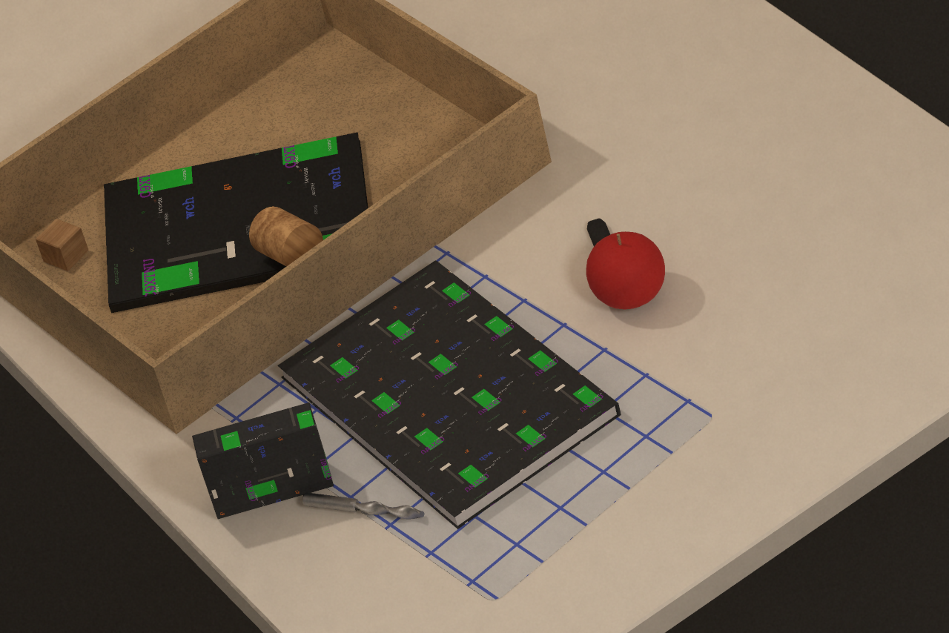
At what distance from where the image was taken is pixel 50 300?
9.439 feet

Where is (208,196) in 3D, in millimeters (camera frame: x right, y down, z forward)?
(-222, -100, 2999)

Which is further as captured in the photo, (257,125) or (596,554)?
(257,125)

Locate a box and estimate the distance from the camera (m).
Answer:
(262,460), 2.715 m

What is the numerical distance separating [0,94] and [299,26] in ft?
0.899

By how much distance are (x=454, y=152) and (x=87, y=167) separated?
0.348m

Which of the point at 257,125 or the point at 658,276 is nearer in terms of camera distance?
the point at 658,276

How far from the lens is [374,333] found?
284.2 cm

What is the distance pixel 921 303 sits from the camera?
277.8 cm

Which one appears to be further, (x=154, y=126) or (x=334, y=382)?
(x=154, y=126)

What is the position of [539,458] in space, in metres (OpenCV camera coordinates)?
(0.049, 0.108, 2.717)

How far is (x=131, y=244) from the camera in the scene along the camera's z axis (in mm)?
2974

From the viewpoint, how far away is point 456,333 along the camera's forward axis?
2.825 meters

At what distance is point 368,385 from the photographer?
2802mm

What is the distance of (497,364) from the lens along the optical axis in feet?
9.161

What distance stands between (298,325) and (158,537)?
0.865 metres

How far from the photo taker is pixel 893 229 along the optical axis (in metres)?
2.842

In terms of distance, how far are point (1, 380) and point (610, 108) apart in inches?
43.55
